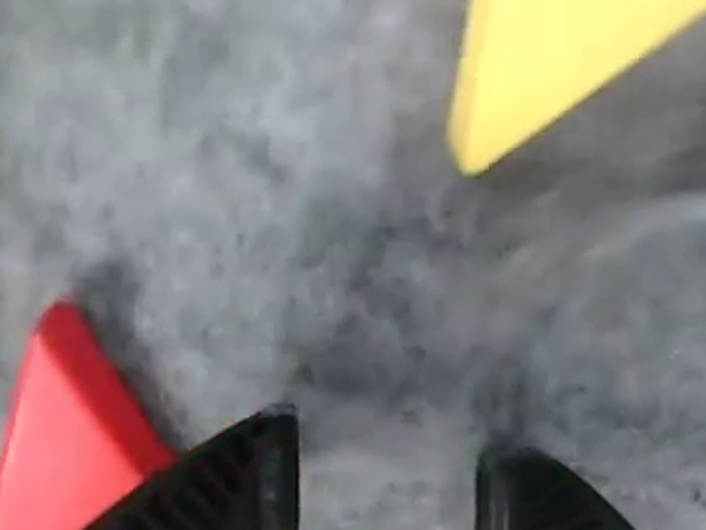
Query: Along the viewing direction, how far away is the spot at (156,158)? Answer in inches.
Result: 4in or so.
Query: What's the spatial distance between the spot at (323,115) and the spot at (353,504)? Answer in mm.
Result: Close to 66mm.
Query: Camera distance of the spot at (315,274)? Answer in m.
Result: About 0.11m from the camera.
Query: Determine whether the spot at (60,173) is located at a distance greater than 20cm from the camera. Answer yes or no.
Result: no
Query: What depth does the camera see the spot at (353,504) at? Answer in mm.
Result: Around 133mm.
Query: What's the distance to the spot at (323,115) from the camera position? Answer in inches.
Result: About 4in from the camera.
